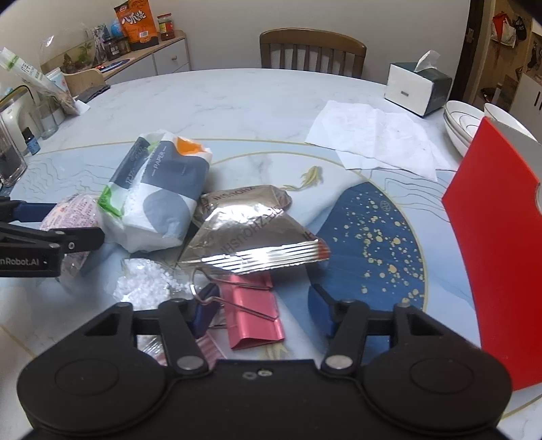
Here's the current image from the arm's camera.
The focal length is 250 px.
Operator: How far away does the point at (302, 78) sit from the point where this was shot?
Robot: 429 millimetres.
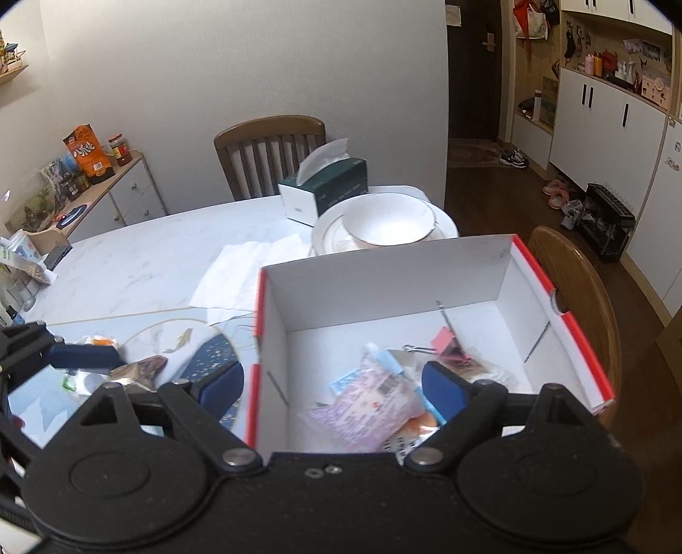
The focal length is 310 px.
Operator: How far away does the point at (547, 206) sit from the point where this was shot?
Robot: 1812 millimetres.
